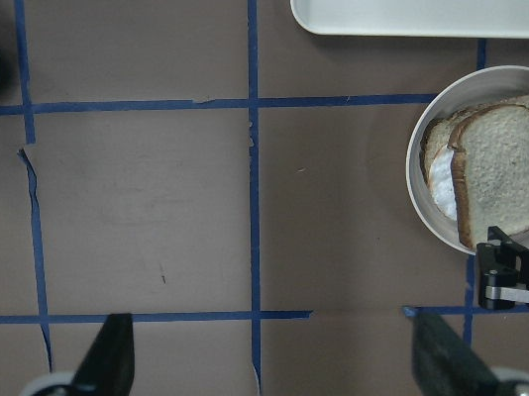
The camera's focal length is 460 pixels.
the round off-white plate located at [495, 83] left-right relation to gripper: Right.
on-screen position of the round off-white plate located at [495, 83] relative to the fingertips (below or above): Above.
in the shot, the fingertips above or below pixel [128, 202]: Below.
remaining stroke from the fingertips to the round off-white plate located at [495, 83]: 32.5 centimeters.
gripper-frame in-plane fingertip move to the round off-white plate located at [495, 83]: Right: 25.4 centimeters, up: 10.0 centimeters.
